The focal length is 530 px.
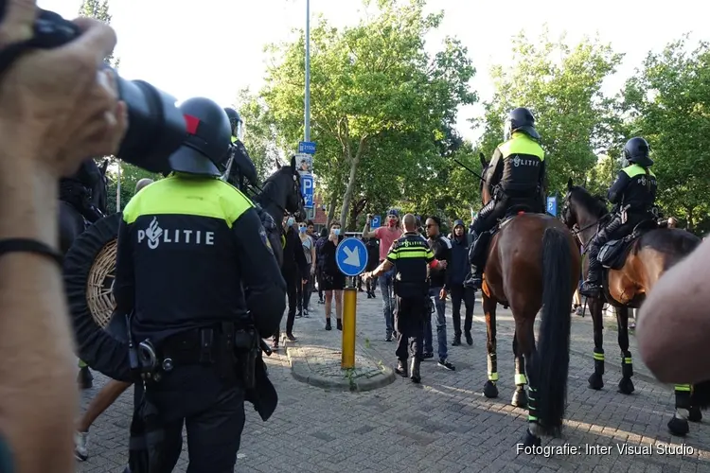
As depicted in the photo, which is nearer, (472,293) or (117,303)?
(117,303)

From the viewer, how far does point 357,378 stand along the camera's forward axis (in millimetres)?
6938

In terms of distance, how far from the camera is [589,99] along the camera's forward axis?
114 feet

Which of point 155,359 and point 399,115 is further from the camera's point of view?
point 399,115

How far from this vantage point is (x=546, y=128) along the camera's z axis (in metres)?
33.0

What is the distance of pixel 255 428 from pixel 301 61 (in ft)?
92.4

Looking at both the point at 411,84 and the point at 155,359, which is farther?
the point at 411,84

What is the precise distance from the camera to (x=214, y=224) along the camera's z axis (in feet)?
8.71

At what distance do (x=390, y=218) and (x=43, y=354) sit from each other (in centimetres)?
951

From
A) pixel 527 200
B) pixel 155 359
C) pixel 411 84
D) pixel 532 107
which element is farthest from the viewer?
pixel 532 107

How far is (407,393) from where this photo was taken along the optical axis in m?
6.75

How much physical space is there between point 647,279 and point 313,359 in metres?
4.71

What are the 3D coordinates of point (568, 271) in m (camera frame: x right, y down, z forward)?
(2.06, 0.34, 5.09)

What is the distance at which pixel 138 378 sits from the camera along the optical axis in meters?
2.71

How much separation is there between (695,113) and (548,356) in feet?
75.2

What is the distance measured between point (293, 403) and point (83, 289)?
3502 mm

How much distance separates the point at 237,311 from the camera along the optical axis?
108 inches

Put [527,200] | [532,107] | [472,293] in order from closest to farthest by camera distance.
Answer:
1. [527,200]
2. [472,293]
3. [532,107]

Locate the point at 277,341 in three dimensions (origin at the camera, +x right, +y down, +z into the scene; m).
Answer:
(-1.32, 1.79, 8.99)

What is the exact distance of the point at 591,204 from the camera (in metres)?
7.60

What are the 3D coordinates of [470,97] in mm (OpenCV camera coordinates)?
(7218, -8703, 33031)

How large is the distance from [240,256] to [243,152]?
12.7ft

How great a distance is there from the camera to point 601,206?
7527 mm
